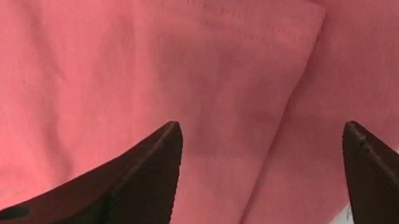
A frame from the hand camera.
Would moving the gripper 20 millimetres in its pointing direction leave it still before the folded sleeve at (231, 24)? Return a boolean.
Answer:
true
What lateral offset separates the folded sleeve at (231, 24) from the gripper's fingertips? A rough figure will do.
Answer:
1 centimetre left
